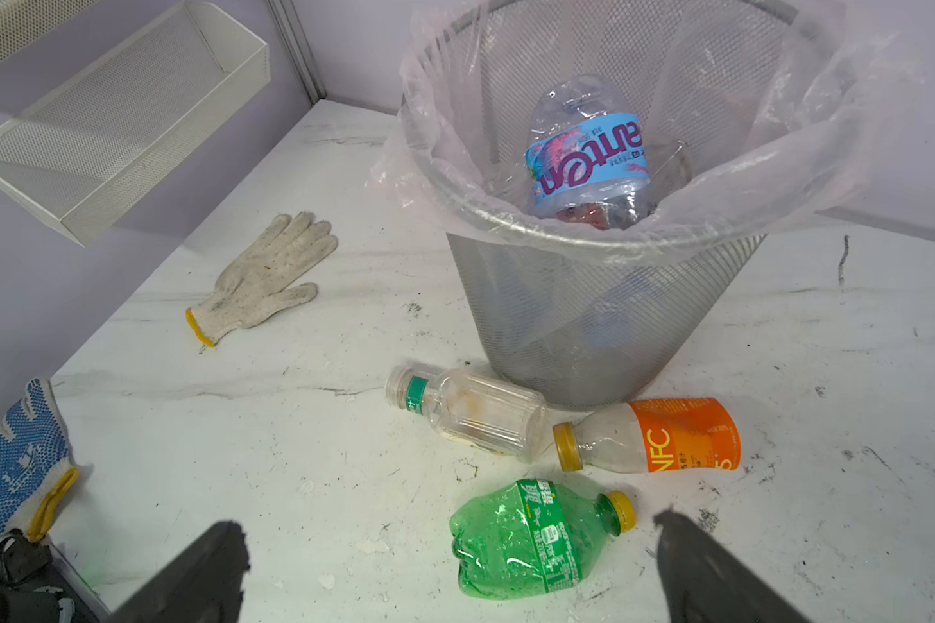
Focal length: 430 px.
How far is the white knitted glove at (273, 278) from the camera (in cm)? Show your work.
Real span ~ 22.7 cm
Endpoints: (207, 346), (329, 222)
Span in the image = sqrt((329 - 207)**2 + (346 - 222)**2) = 174 px
Distance from the camera = focal length * real span / span in the image = 430 * 22.7 / 174 = 56.1 cm
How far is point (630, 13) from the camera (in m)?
0.349
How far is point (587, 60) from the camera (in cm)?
38.0
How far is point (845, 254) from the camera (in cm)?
48.7
